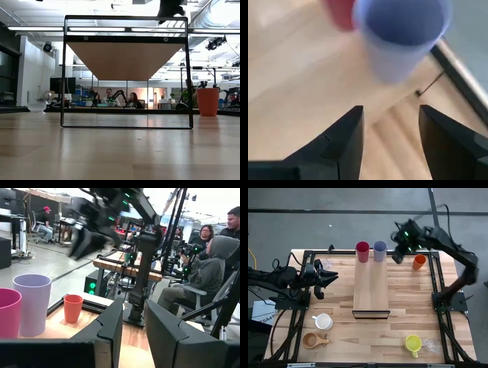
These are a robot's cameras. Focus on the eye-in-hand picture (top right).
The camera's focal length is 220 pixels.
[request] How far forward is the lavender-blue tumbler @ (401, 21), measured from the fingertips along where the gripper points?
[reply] approx. 139 millimetres
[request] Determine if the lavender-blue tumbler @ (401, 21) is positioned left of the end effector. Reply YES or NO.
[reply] NO
